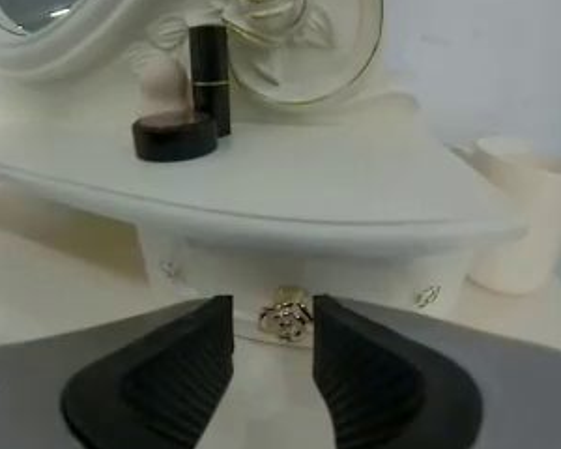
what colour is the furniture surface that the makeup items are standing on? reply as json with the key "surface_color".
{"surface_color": "white"}
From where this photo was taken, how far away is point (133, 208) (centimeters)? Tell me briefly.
11.3 centimetres.
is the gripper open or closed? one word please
open
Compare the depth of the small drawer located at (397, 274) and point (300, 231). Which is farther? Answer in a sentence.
The more distant is the small drawer located at (397, 274).
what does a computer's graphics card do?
it processes and renders images and video so they can be shown on a screen.
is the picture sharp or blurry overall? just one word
blurry
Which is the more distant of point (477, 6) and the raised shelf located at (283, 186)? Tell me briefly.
point (477, 6)
